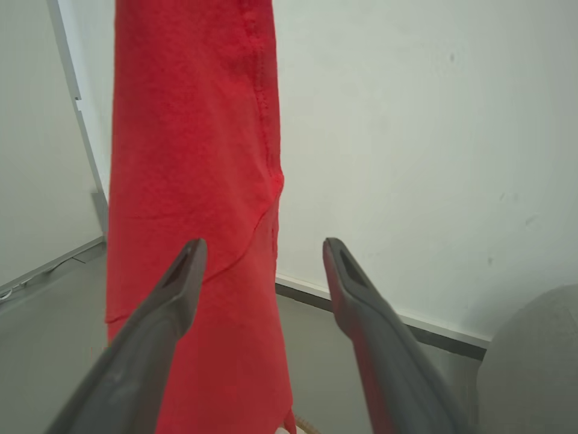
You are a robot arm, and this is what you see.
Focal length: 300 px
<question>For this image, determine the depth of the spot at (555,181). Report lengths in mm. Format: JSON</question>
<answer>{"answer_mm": 466}</answer>
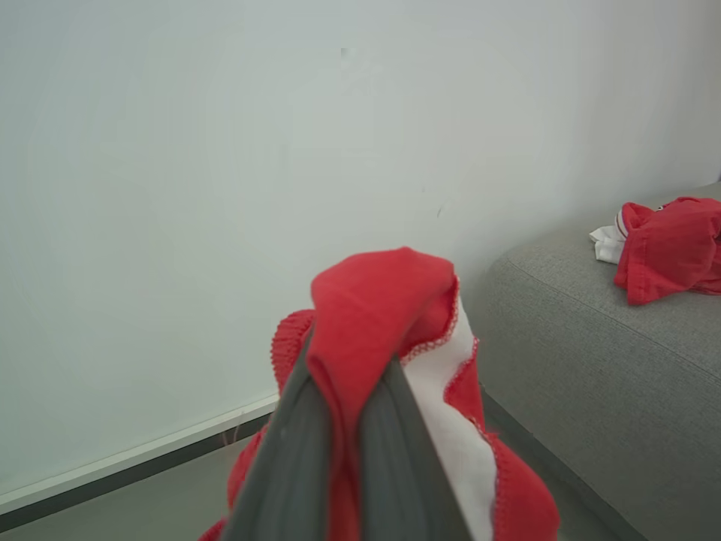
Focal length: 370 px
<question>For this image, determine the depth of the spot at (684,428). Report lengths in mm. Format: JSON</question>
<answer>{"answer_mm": 371}</answer>
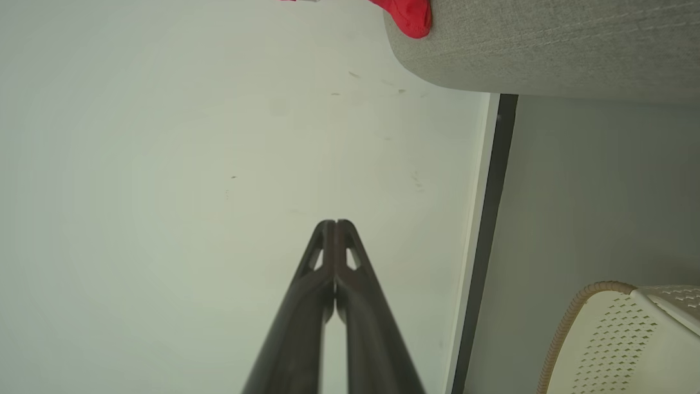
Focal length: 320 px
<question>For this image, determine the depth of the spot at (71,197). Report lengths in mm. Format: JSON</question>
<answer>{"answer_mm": 596}</answer>
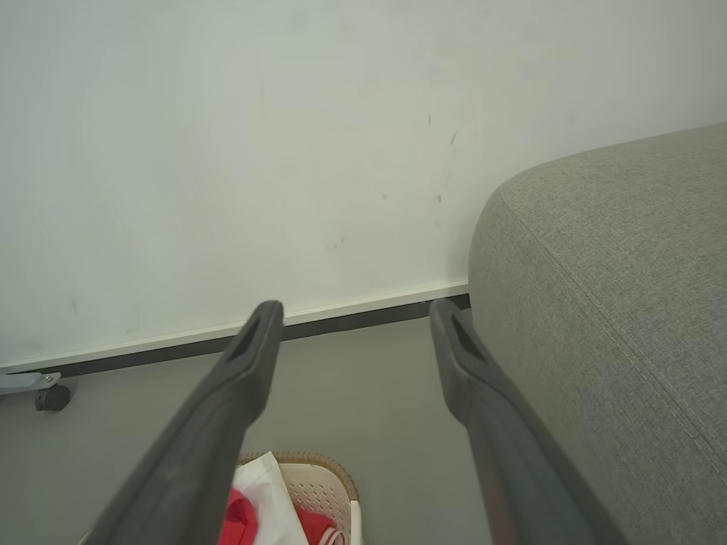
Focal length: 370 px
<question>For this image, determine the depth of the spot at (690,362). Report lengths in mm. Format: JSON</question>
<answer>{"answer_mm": 202}</answer>
